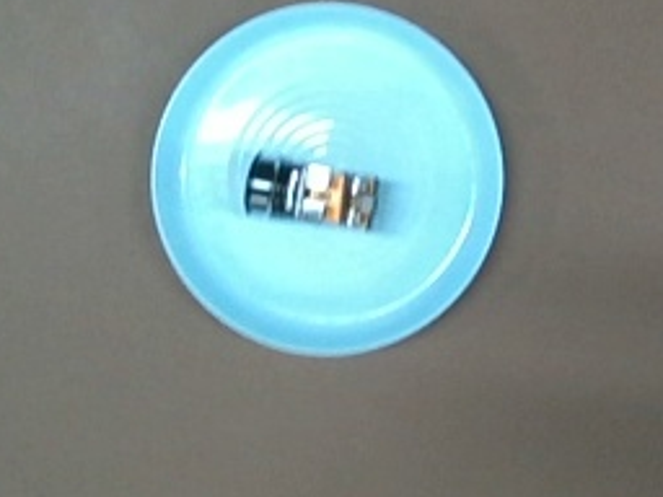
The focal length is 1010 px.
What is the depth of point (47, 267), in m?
0.545
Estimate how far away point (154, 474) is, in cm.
54.9
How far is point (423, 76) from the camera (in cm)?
54.3
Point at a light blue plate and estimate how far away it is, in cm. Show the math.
Location: (343, 86)
Endpoints: (203, 55), (452, 304)
Span in the image = sqrt((452 - 203)^2 + (304 - 55)^2) = 352 px
Physical span: about 18.8 cm
Depth = focal length * physical span / span in the image = 1010 * 18.8 / 352 = 53.9 cm
